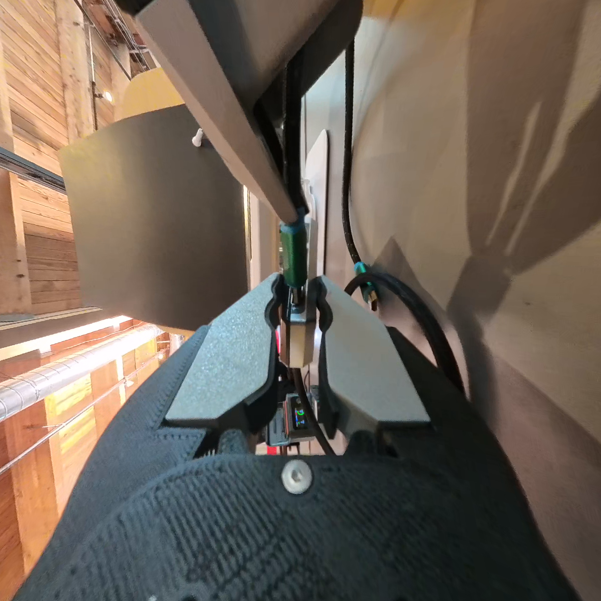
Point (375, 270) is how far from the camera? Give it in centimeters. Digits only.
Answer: 18.9
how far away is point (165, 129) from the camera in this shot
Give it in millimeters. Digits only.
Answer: 316
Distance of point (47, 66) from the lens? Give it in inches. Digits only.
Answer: 124.1
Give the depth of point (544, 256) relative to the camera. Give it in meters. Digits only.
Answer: 0.075
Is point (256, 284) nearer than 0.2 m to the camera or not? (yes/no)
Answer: no
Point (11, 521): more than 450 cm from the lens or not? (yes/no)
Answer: no
